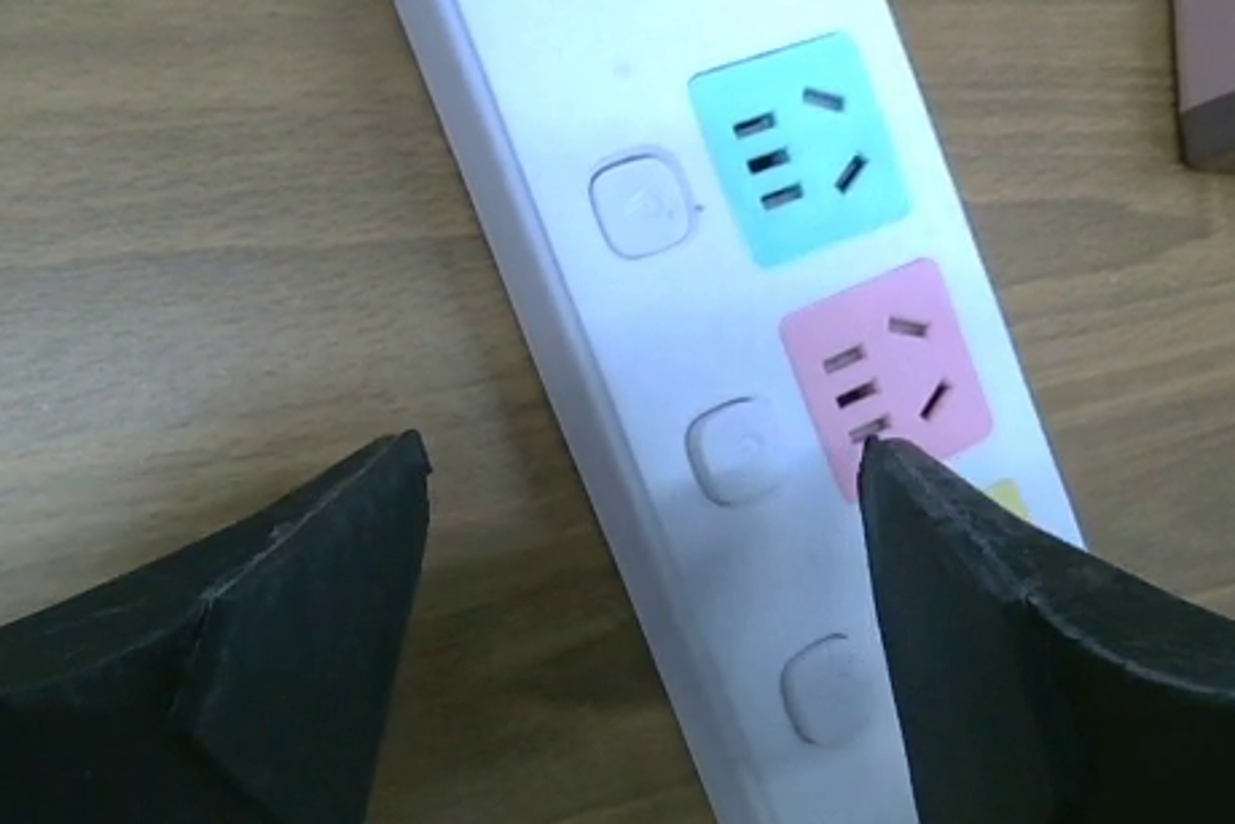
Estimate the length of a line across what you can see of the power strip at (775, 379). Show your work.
Real size ~ 8.0 cm
Edges: (573, 455), (993, 299)
Apparent size = sqrt((993 - 573)**2 + (455 - 299)**2) = 448 px
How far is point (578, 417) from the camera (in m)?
0.17
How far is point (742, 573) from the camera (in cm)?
16.6
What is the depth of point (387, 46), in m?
0.18
